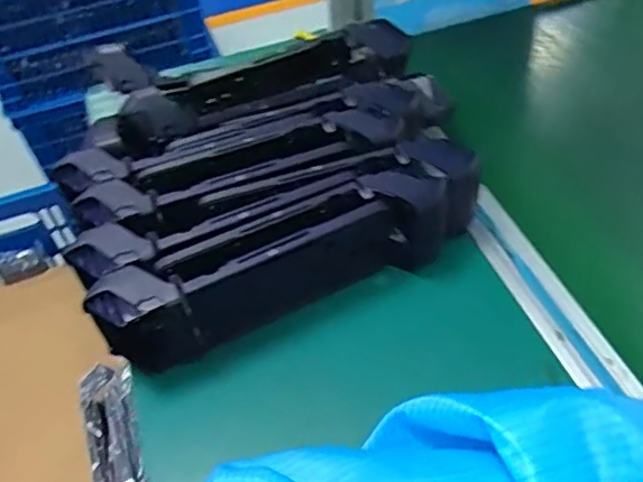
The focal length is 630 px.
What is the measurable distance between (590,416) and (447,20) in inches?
24.11

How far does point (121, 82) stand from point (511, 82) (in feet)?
1.57

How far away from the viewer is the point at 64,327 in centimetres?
138.8

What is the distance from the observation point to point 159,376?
1.527 feet

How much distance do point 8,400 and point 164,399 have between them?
1163 mm

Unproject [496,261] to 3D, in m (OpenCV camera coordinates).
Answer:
(0.144, 0.017, 0.517)

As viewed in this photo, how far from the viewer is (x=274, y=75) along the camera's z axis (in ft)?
2.09

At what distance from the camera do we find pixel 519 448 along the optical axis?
0.29 metres

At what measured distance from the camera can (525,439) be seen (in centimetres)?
29.5

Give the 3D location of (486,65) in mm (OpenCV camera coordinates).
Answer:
(209, -222, 794)

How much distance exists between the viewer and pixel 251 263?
1.437ft

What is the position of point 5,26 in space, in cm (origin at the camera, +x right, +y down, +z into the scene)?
(-53.0, -36.0, 105.1)

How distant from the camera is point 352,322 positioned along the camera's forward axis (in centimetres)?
49.5

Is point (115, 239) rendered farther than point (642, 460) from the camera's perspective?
Yes

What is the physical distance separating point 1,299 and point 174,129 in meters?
0.82

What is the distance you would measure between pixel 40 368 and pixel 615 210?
1.24 metres

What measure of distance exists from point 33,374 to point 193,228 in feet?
3.80

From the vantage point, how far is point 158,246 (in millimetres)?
447

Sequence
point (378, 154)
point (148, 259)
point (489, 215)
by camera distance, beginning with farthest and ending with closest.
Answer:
point (489, 215) → point (378, 154) → point (148, 259)

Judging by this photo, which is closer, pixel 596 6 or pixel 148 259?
pixel 148 259

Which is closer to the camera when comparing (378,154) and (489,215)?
(378,154)

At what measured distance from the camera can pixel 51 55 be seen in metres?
1.16

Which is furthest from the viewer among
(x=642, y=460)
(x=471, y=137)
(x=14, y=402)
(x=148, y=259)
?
(x=14, y=402)
